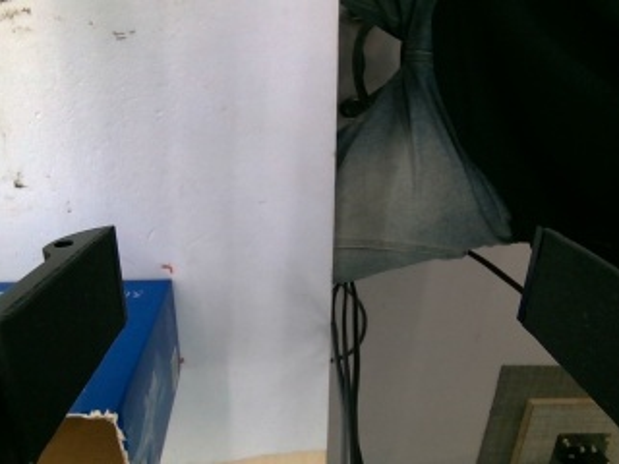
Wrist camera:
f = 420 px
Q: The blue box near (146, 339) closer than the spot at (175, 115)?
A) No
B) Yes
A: B
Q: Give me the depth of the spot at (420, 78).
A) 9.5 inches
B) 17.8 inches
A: B
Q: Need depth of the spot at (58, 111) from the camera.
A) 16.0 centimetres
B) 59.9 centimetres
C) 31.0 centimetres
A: C
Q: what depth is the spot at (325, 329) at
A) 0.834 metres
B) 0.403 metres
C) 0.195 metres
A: B
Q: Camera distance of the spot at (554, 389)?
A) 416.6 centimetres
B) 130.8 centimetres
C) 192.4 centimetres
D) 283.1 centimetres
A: B
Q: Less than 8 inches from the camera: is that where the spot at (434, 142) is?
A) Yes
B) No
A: B
